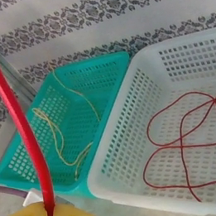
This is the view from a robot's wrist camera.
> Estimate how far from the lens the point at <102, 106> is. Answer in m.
Estimated at 0.829 m.
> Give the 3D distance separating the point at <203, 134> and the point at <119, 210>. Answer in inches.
Approximately 8.1 in.
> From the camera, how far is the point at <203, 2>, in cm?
The depth is 66.1 cm.
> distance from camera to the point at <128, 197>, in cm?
Close to 49.7 cm.
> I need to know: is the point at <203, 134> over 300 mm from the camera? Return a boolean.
True
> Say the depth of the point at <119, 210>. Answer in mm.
Approximately 622 mm.
